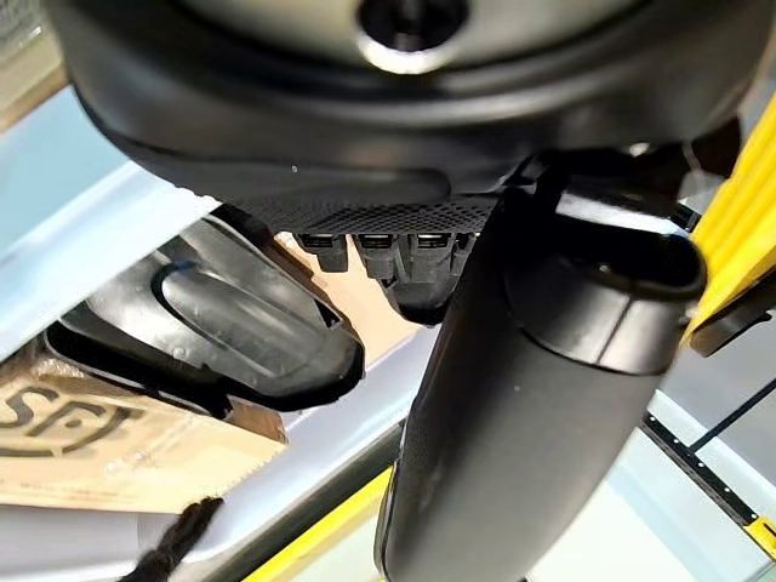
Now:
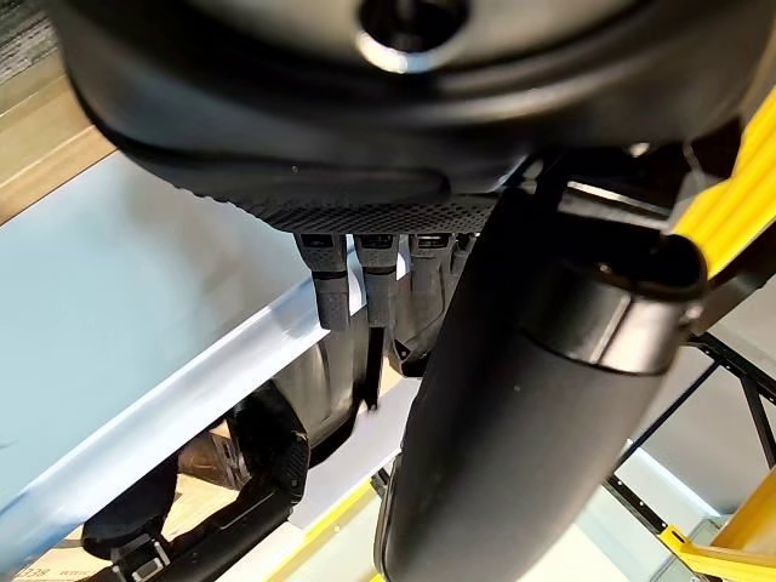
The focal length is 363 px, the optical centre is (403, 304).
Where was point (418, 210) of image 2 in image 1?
on the gripper
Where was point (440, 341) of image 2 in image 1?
on the gripper
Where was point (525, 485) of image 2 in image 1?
moved
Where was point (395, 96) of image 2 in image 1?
on the gripper
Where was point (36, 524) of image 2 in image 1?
out of view
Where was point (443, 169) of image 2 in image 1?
on the gripper
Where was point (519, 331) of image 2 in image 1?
on the gripper
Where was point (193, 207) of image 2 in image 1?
hidden
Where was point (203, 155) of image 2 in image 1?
on the gripper
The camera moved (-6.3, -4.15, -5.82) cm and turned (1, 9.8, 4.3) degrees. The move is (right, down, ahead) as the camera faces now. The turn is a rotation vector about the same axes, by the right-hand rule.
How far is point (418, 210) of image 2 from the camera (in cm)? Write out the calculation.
In image 1: it moves with the camera, so can't triangulate
Estimated depth: about 8.1 cm
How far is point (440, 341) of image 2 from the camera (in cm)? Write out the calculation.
In image 1: it moves with the camera, so can't triangulate
Estimated depth: about 7.4 cm
